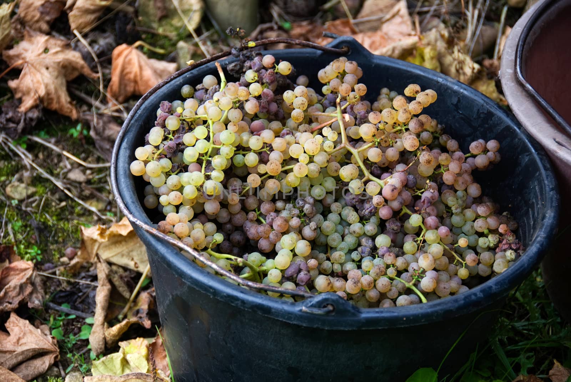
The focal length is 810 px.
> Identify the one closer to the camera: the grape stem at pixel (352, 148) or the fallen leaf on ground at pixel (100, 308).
The grape stem.
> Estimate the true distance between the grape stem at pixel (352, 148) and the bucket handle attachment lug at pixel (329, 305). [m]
0.137 meters.
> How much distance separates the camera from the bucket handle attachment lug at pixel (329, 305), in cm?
46.9 centimeters.
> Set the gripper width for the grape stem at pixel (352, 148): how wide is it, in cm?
0.4 centimeters.
